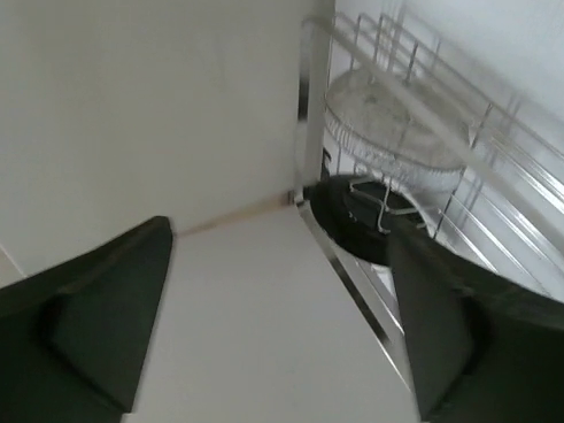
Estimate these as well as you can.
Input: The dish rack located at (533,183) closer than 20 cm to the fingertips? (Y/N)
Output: N
